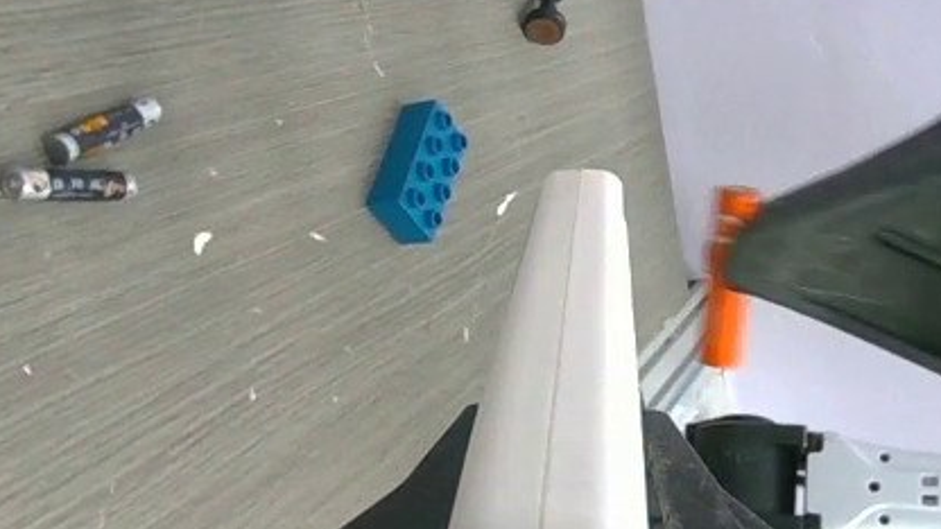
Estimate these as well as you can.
**Question:** Keeping the orange battery where it is, which way must the blue block at pixel (410, 193) be moved to reach it, right or left?
A. left B. right
**Answer:** B

**Question:** Judging by depth from the camera, is the orange battery closer or farther than the blue block at pixel (410, 193)?
A. closer B. farther
**Answer:** A

**Question:** With the gripper fingers opening to 2cm, is the blue block at pixel (410, 193) narrow enough to fit between them?
A. Yes B. No
**Answer:** B

